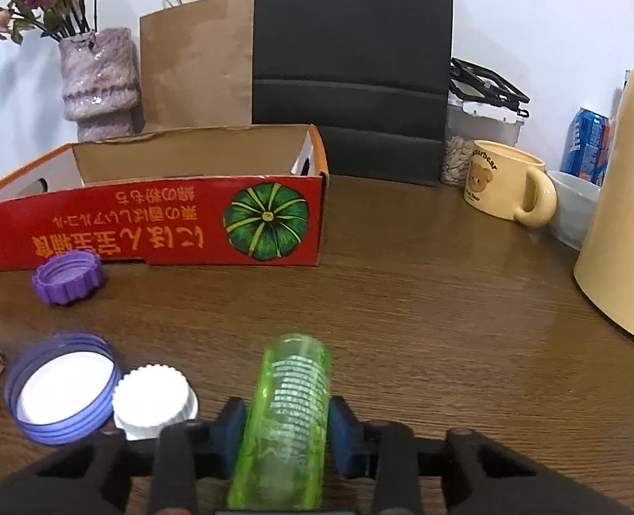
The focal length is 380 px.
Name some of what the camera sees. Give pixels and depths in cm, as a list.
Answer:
- purple-rimmed lid (63, 395): 15.5 cm
- red cardboard box (142, 223): 25.6 cm
- green bottle (290, 407): 11.7 cm
- wooden counter (439, 305): 25.2 cm
- white ribbed cap (152, 402): 14.6 cm

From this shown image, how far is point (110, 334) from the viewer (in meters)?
0.21

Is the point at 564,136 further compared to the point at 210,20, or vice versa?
the point at 564,136

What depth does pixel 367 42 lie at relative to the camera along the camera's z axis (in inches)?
16.92

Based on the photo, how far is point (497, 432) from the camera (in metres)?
0.16

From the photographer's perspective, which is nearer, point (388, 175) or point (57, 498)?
point (57, 498)

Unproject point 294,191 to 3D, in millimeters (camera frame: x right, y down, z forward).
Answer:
(-14, -44, 252)

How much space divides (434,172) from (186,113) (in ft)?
1.23

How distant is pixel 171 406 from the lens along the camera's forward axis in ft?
0.47

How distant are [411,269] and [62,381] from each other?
253 mm

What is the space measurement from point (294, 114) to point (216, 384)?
1.315 ft

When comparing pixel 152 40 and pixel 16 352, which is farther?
pixel 152 40

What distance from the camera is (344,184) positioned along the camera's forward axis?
47.1 centimetres

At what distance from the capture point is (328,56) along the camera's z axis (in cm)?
44.6

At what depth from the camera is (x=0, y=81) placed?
588 mm

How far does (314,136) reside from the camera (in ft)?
1.24

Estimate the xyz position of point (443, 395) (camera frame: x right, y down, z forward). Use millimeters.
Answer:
(67, 70, 181)

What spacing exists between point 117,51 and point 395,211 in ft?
1.61
